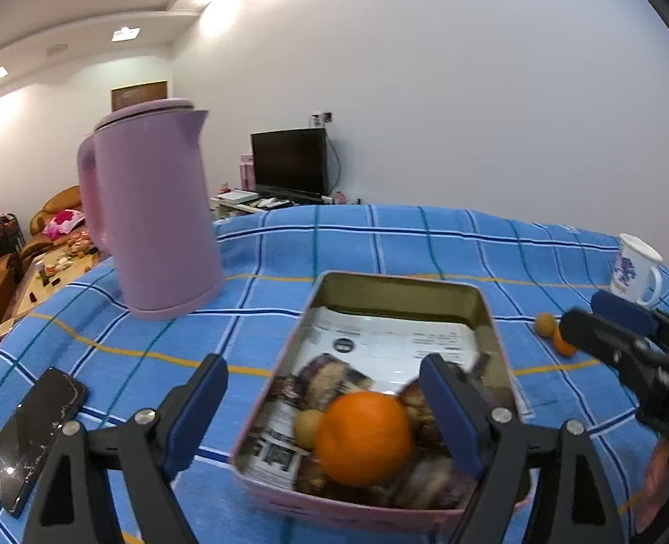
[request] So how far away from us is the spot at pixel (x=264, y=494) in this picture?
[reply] ~3.8 in
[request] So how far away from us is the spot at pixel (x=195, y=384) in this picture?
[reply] ~3.2 in
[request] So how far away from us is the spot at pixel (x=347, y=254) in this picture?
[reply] ~14.2 in
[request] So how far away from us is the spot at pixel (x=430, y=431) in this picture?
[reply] ~4.3 in
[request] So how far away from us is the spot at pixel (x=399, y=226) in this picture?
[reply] ~15.4 in
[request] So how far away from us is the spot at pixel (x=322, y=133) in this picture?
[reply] ~63.4 in
